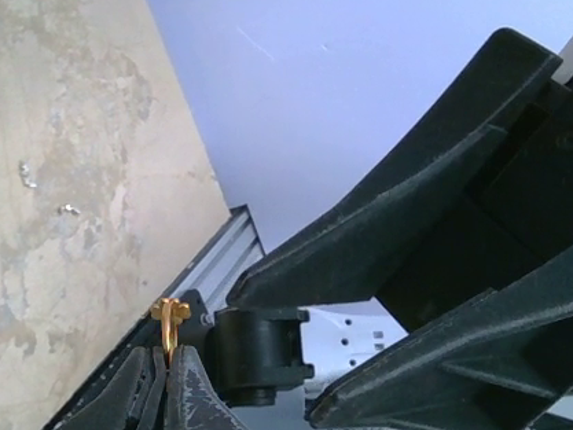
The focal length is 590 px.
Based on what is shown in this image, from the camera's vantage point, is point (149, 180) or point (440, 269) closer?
point (440, 269)

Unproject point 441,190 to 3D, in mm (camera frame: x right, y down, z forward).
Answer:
(48, -7, 199)

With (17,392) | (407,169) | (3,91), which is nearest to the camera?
(407,169)

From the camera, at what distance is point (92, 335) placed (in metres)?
0.489

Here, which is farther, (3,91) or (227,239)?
(227,239)

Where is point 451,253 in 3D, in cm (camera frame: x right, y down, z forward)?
(5.5, 1.4, 21.2)

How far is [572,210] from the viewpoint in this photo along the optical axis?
19.3cm

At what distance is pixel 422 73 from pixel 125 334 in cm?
42.3

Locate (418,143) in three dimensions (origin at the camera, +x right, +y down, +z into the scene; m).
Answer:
(0.040, -0.022, 0.194)

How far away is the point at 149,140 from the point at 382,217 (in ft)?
1.616

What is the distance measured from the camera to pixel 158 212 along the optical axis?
627mm

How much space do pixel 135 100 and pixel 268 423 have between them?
412 millimetres

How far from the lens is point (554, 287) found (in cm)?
15.9

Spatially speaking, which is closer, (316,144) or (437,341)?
(437,341)

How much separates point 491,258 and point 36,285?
14.04 inches

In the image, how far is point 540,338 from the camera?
0.587 ft

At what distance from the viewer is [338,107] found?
72.1 centimetres

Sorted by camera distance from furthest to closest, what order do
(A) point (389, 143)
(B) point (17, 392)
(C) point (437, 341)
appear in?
(A) point (389, 143) > (B) point (17, 392) > (C) point (437, 341)

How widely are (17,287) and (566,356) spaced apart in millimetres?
375

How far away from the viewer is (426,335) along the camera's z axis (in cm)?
15.4

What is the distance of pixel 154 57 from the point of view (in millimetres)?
691

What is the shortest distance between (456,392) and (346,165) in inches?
22.85

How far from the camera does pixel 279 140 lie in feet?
2.479
